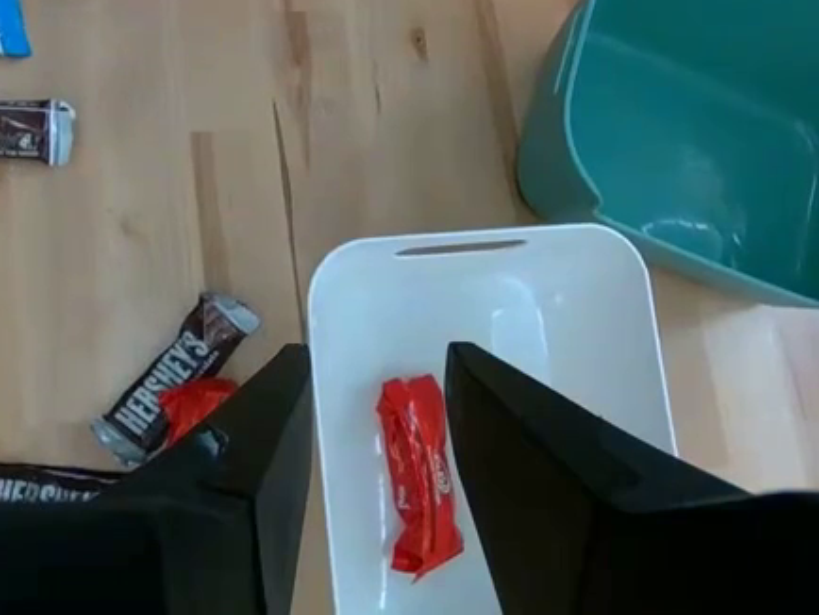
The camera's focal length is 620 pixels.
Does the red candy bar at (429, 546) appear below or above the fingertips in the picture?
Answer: Below
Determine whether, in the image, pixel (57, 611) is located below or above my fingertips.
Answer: Below
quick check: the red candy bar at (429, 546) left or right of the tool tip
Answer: Right
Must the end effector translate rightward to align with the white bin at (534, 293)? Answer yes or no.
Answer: Yes
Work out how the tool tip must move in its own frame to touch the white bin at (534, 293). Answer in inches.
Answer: Right 3.6in, down 2.6in, forward 7.6in
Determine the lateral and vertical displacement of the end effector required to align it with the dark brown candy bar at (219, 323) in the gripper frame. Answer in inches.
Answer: Left 2.5in, down 2.7in
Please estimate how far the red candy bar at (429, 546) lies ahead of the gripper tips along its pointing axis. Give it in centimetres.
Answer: 11.8cm
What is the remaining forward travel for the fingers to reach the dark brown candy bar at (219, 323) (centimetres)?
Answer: 16.4cm
